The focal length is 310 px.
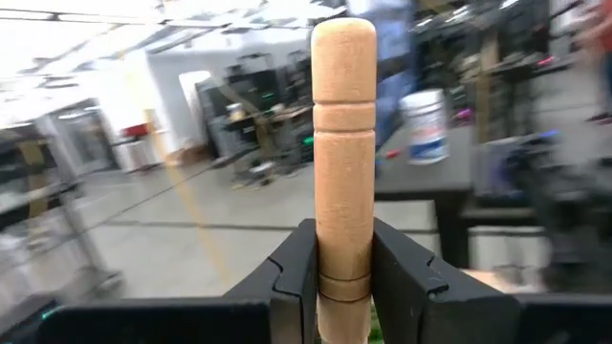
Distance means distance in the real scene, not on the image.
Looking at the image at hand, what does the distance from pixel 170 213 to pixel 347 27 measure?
4553 mm

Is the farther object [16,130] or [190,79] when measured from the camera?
[190,79]

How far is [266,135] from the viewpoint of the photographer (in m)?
4.824

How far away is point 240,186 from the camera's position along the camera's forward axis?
463.5cm

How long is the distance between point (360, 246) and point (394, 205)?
115.76 inches

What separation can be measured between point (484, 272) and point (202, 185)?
496.0 cm

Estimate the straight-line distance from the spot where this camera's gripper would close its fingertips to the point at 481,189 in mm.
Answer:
830

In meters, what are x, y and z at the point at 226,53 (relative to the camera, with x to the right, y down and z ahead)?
(-1.393, -2.068, 5.219)

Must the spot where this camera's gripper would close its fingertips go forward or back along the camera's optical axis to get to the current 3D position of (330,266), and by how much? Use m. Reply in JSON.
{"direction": "back", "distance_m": 0.020}

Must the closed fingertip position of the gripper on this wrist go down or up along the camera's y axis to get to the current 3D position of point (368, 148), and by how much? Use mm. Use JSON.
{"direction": "up", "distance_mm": 26}

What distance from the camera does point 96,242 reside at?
3.851 m

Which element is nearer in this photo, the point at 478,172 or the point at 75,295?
the point at 478,172

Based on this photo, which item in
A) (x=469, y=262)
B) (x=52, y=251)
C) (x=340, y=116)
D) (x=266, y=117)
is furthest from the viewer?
(x=266, y=117)

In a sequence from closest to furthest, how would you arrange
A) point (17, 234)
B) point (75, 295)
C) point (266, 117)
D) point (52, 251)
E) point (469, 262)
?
point (469, 262) → point (75, 295) → point (17, 234) → point (52, 251) → point (266, 117)

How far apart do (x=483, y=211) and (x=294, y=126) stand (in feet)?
14.752

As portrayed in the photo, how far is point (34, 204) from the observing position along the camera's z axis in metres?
2.238

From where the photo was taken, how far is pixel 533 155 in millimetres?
551

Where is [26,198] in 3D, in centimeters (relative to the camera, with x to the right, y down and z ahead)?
(-202.4, 16.6, 219.6)

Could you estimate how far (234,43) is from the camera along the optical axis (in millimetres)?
5157

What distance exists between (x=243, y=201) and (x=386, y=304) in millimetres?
4049

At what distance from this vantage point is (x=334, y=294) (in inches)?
3.58

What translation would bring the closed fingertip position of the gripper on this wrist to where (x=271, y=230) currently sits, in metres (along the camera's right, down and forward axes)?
(-0.379, 0.531, 2.953)

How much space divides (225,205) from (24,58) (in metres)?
2.914

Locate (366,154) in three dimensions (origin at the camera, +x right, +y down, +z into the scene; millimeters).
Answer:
(16, -6, 84)

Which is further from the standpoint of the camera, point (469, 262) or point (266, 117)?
point (266, 117)

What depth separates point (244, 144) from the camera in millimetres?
4874

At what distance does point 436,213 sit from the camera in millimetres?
851
